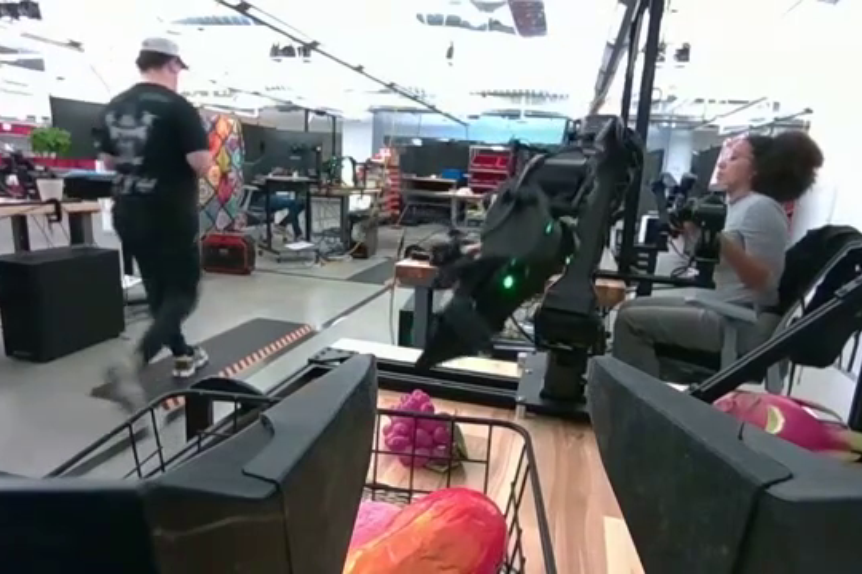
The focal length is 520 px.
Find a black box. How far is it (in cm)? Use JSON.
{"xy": [56, 284], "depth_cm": 282.2}
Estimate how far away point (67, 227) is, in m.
3.523
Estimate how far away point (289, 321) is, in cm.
367.1
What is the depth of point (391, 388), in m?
0.738
